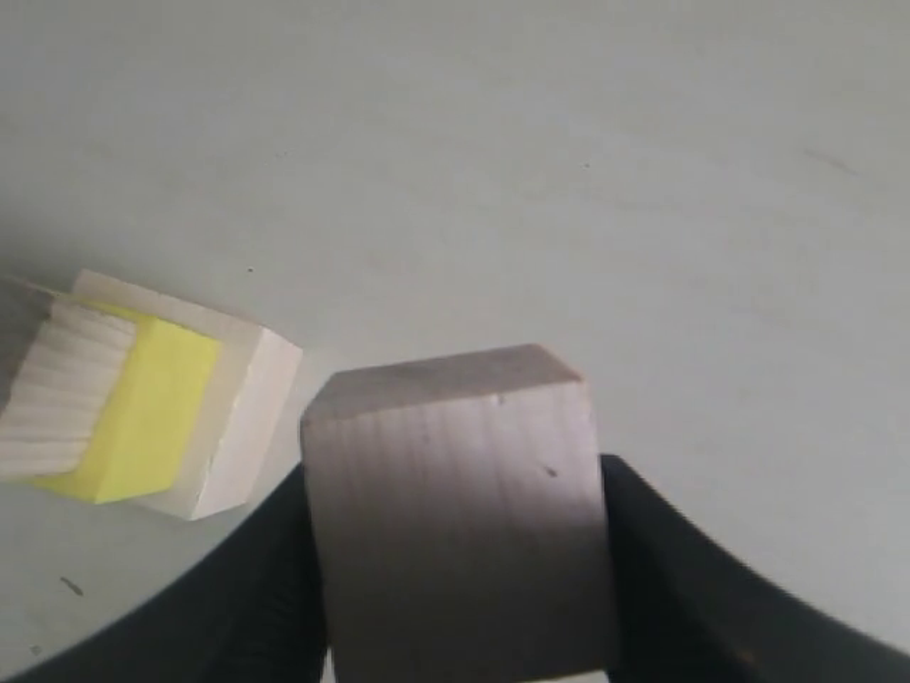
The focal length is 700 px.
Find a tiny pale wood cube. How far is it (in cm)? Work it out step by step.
Pixel: (452, 468)
Endpoints: (317, 541), (603, 503)
Span in the image = √((603 - 317)² + (541 - 503)²) = 289 px
True span ≈ 3.9 cm
Distance = focal length × true span / span in the image = 700 × 3.9 / 289 = 9.4 cm
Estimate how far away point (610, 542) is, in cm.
9.8
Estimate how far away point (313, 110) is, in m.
0.392
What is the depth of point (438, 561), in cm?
8.3
